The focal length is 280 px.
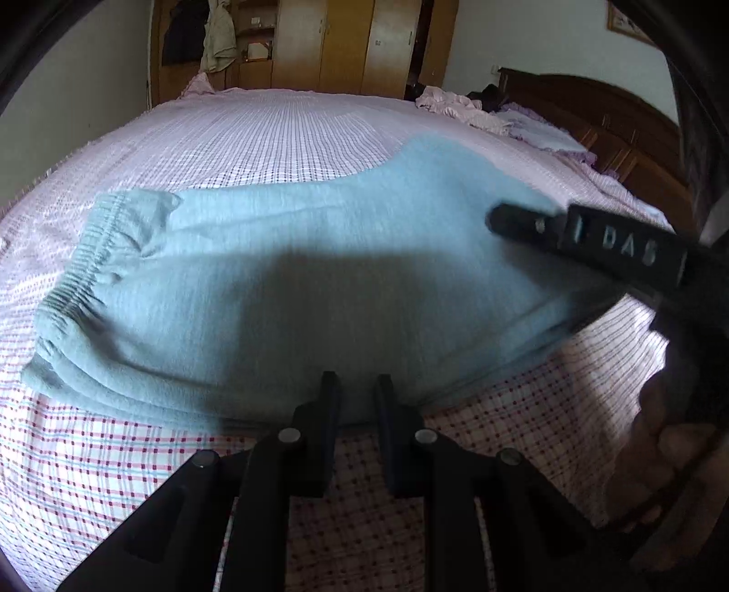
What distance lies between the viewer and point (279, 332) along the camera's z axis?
0.409 ft

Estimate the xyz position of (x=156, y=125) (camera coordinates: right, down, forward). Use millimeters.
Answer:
(-453, -429, 419)

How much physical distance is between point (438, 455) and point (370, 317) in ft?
0.265

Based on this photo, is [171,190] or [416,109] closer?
[171,190]

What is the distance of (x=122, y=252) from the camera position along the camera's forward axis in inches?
5.30

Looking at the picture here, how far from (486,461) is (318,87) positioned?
8.714 feet

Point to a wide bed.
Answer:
(283, 137)

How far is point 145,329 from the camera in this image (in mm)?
111

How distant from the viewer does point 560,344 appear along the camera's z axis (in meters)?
0.139

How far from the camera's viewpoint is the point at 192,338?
0.372 feet

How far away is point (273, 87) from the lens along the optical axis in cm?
177.3

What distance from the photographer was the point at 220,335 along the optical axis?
117 millimetres

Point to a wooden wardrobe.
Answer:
(346, 46)

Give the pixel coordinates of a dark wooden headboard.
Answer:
(606, 123)

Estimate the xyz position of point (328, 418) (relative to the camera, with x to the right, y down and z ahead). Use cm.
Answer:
(-0.8, 3.4, 8.3)

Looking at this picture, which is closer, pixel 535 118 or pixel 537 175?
pixel 537 175

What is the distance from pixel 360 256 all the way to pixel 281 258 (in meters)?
0.045

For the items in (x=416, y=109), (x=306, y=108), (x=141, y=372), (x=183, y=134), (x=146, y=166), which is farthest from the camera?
(x=416, y=109)

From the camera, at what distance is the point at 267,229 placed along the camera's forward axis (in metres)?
0.163

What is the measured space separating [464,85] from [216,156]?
7.932 feet
